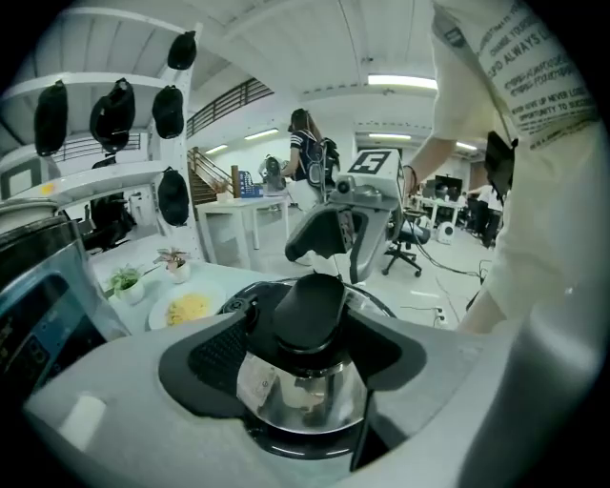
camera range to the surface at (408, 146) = 3.87 metres
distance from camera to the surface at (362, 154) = 0.19 metres
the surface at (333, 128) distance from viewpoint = 3.43 metres
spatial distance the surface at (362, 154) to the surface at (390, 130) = 5.20 metres
